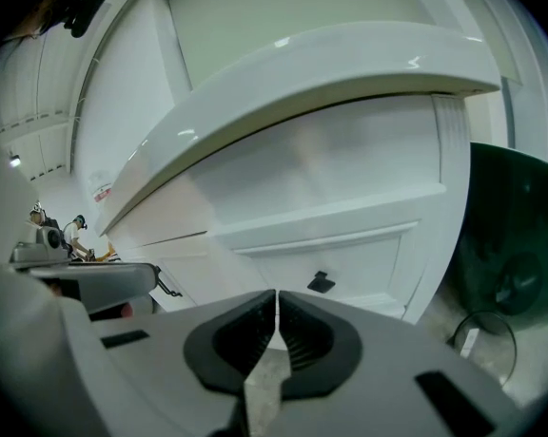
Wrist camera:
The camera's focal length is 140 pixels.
Q: How far is the drawer at [348, 262] away from the small black knob at [322, 282]? A rough figure will do. Say it as you would aloud.
A: Five centimetres
Q: Estimate the camera's range to the drawer at [348, 262]. A rough figure will do. Say it as you would aloud.
A: Seventeen centimetres
Q: Quick one: the spot at pixel [308, 160] or the small black knob at [322, 282], which is farther out from the camera?
A: The small black knob at [322, 282]
Q: Kindly provide the distance between the spot at pixel [308, 160] and the spot at pixel [174, 121]. A rough figure will do. Say it as you would aloud.
A: Thirteen centimetres
Q: Estimate the camera's range to the spot at pixel [174, 121]. A rough figure will do. Say it as you would aloud.
A: Ten centimetres
Q: Is the spot at pixel [228, 192] in front of the spot at pixel [166, 244], as seen from the camera? True or false?
A: True
